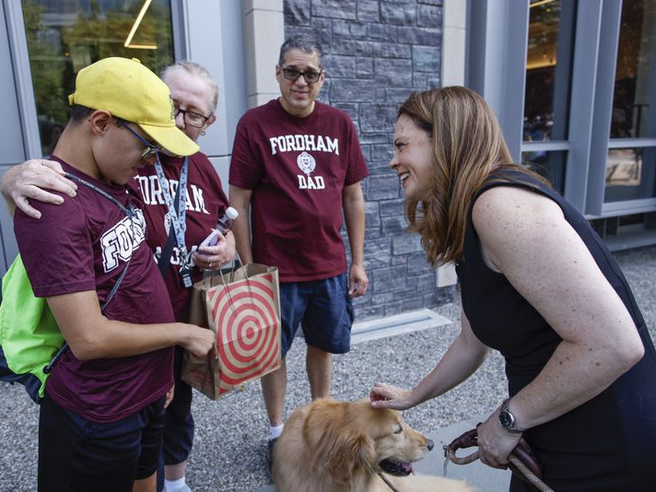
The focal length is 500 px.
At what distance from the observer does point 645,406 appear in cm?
128

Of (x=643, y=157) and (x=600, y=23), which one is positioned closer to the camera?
(x=600, y=23)

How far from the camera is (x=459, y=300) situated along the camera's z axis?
558cm

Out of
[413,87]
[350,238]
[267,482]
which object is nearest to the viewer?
[267,482]

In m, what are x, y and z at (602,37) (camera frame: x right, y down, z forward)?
(3.24, -2.47, 5.86)

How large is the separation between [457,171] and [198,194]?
131 centimetres

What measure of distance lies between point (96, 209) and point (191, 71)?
1.09m

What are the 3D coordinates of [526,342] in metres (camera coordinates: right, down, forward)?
(0.54, 0.26, 1.34)

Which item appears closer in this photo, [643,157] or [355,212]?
[355,212]

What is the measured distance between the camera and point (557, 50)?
20.2 ft

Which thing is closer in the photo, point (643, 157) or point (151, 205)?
point (151, 205)

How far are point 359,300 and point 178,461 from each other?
8.95ft

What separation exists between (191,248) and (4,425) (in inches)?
88.4

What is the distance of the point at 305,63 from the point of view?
9.22 ft

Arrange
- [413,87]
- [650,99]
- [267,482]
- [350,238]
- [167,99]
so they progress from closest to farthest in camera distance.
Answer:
[167,99] < [267,482] < [350,238] < [413,87] < [650,99]

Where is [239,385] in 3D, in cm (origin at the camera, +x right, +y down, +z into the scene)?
(-39, 61, 218)

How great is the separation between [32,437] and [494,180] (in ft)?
10.9

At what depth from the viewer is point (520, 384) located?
4.76 feet

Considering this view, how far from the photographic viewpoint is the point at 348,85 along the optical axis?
14.9 feet

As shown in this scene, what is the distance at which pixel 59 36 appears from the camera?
4.01 m

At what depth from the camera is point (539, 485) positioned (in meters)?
1.35

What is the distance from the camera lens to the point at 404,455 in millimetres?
2144

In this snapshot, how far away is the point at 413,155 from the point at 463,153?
159 mm
